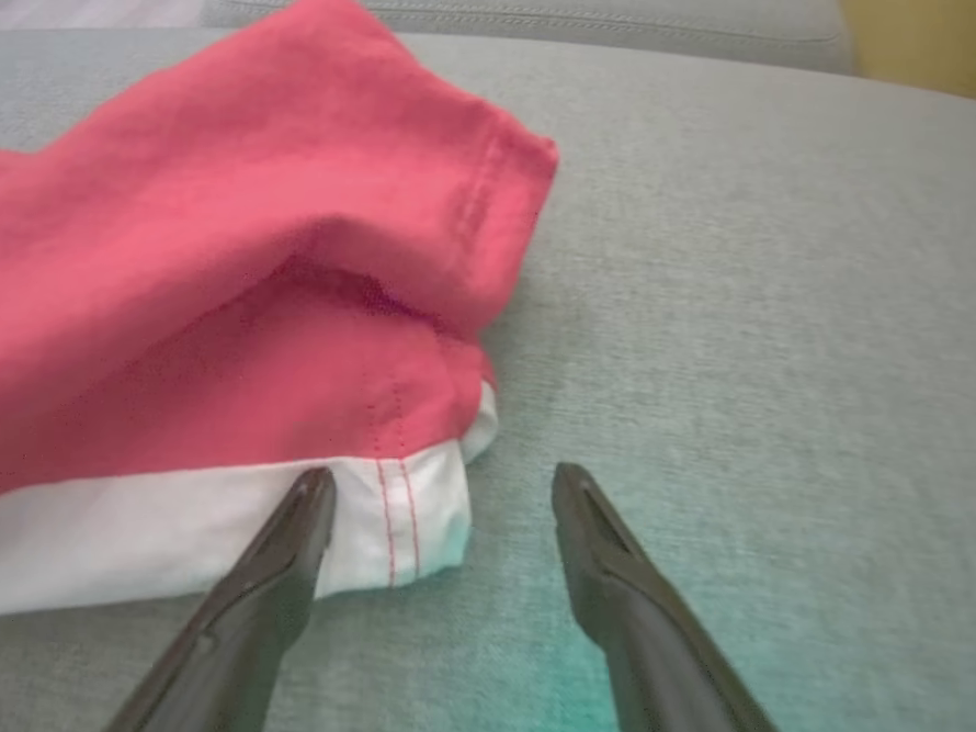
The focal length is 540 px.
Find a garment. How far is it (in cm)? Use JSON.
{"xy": [59, 330], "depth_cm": 8.3}
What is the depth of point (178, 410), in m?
0.100
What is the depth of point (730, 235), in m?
0.176
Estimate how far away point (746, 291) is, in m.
0.162
